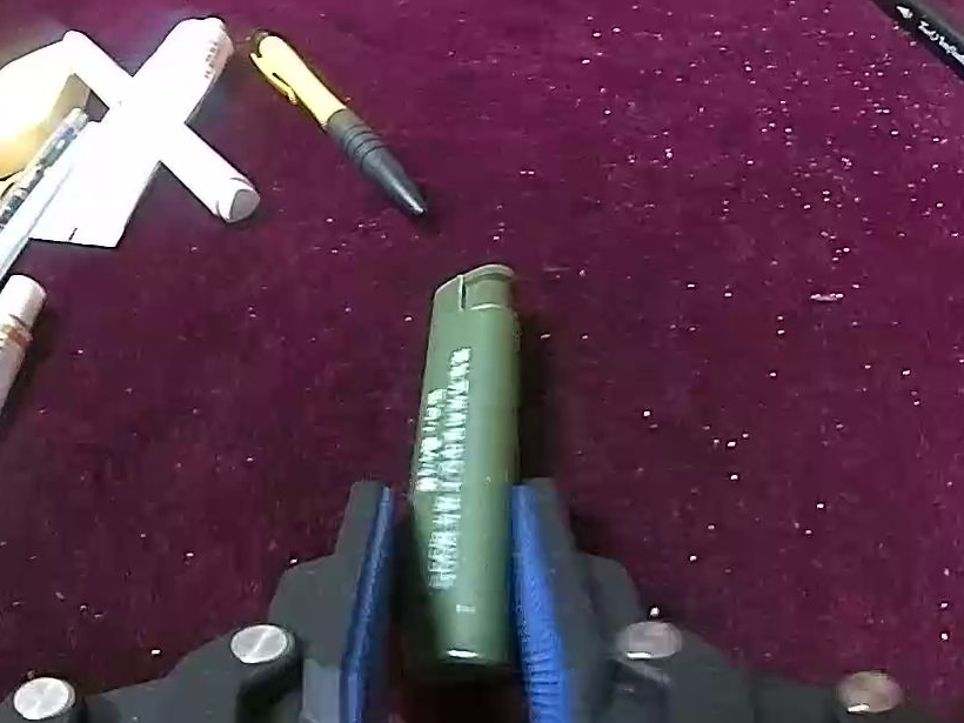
Q: How wide is the green lighter, for grasping purposes, in meters? Tell me briefly.
A: Around 0.019 meters across.
Q: At which pixel can you see a dark red velvet cloth, and how far away, in meters?
A: (693,227), 0.168 meters
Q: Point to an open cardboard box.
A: I can't tell, because I don't see any open cardboard box.
Q: At which pixel can you see the yellow pen, and how far away, in meters?
A: (334,115), 0.206 meters
